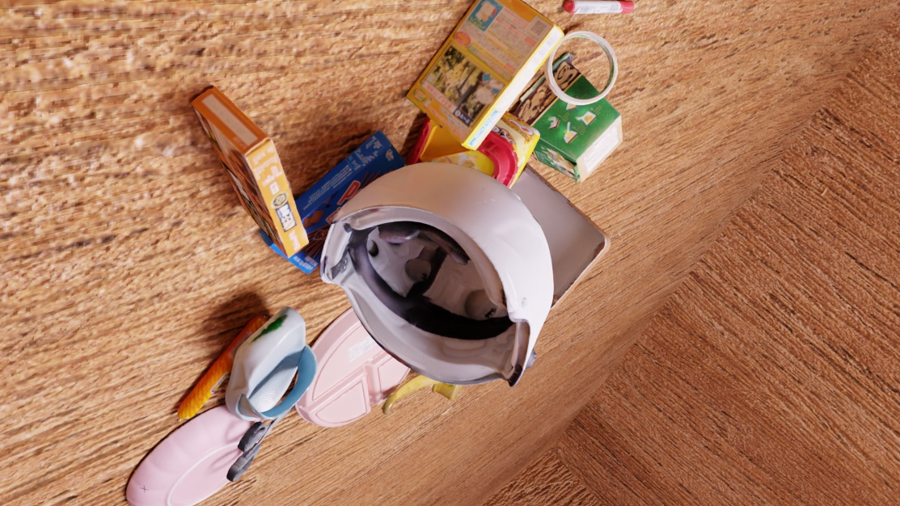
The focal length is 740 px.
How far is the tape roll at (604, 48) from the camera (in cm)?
87.8
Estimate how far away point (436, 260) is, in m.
0.657
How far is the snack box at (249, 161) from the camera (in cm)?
60.6
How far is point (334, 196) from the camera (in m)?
0.741
